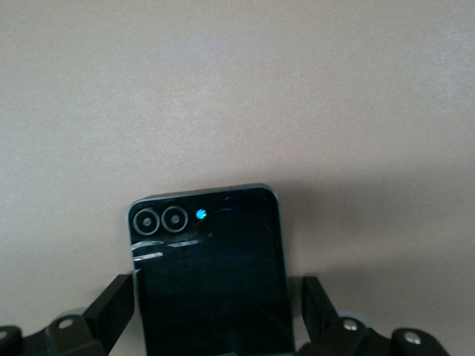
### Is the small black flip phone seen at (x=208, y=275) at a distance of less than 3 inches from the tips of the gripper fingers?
yes

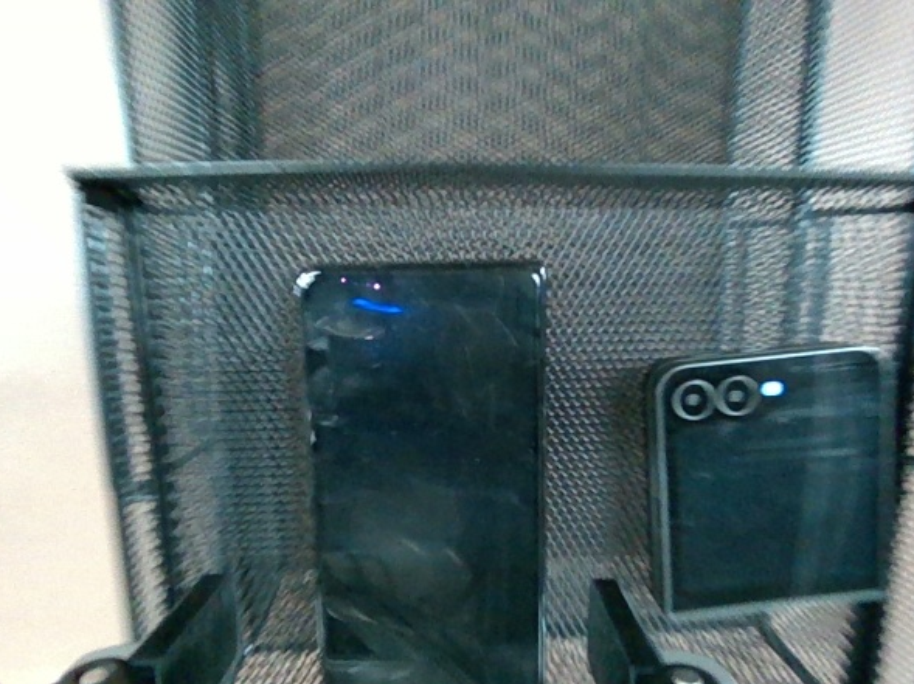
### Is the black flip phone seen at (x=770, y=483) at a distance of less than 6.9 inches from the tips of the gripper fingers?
yes

